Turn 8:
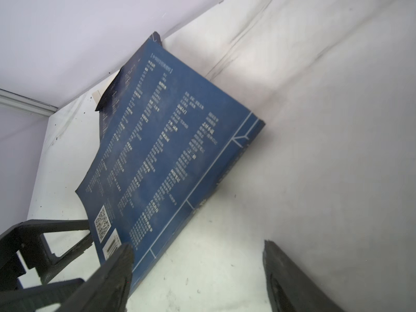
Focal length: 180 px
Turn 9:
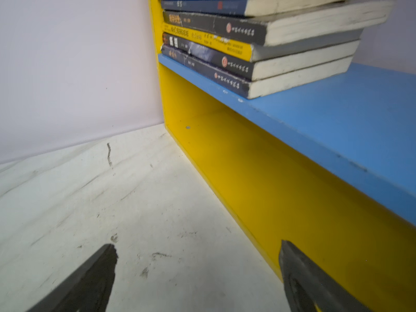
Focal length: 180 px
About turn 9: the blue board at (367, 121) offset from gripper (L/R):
12.0cm to the right
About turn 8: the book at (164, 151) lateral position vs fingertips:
2.3cm to the left
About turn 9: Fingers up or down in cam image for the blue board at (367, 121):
up
